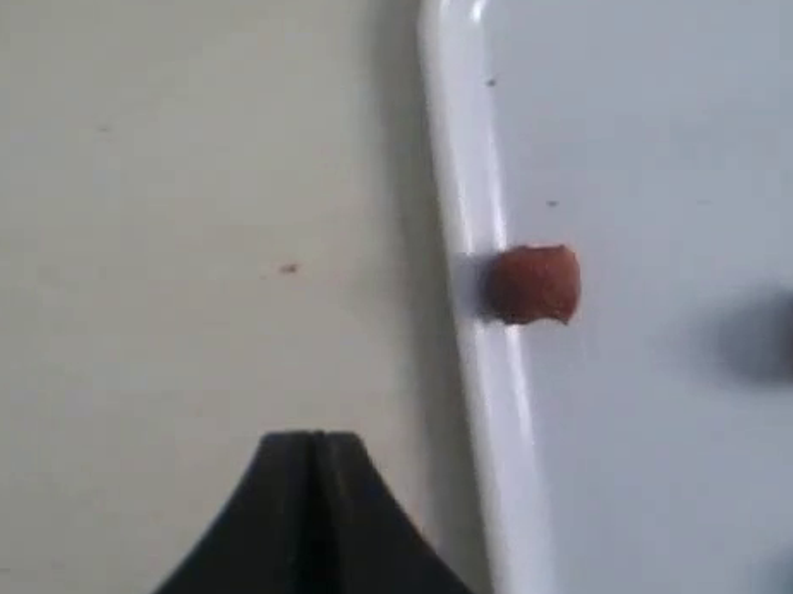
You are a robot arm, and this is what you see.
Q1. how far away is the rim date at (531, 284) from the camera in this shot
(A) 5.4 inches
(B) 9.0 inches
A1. B

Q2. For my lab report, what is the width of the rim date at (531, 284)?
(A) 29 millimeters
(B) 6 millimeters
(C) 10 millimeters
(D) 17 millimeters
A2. A

